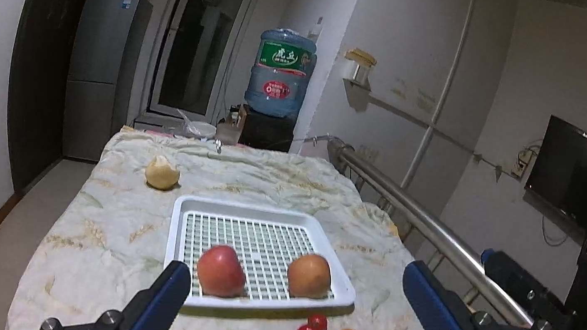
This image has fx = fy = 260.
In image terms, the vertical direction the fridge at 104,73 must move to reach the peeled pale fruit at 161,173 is down.
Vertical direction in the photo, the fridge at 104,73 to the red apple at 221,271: down.
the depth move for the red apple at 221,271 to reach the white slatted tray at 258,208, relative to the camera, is farther
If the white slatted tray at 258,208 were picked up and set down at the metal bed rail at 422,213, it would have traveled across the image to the right.
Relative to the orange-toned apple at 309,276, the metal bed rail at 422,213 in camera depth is farther.
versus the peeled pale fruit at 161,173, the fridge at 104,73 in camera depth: farther
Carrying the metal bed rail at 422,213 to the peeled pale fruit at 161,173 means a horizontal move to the left in the frame.
